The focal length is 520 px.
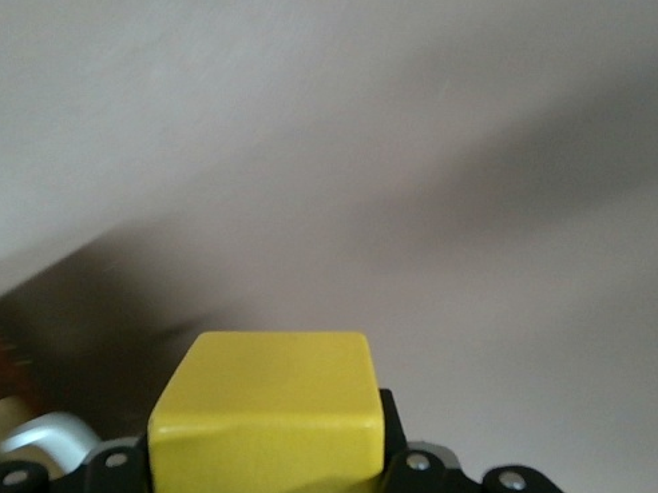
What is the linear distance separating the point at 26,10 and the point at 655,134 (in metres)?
0.410

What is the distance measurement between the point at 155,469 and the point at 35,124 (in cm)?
32.6

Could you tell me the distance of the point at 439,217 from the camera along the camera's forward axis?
35.5cm

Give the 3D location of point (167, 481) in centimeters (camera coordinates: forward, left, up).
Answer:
(11.6, 3.6, -5.2)

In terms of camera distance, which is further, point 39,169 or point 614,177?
point 39,169

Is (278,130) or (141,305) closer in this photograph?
(278,130)

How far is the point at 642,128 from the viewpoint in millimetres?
318

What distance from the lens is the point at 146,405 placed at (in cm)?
45.3

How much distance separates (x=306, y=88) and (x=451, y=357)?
0.741 feet

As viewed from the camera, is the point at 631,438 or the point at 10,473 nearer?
the point at 10,473

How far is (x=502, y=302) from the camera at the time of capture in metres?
0.376

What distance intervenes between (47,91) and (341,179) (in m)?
0.213

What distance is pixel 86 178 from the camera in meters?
0.373

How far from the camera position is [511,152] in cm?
33.2

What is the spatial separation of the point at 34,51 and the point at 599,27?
35.9 cm

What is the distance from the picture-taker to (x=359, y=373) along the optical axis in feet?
0.437

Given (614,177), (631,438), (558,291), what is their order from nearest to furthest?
(614,177) → (558,291) → (631,438)

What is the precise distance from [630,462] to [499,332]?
164mm

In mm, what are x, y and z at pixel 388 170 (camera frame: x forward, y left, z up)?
(346, -40, 51)

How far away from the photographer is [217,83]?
33.4cm

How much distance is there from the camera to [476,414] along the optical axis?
419mm

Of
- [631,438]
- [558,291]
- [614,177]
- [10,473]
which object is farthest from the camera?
[631,438]

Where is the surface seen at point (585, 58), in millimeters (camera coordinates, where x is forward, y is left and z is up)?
(305, -152, 112)
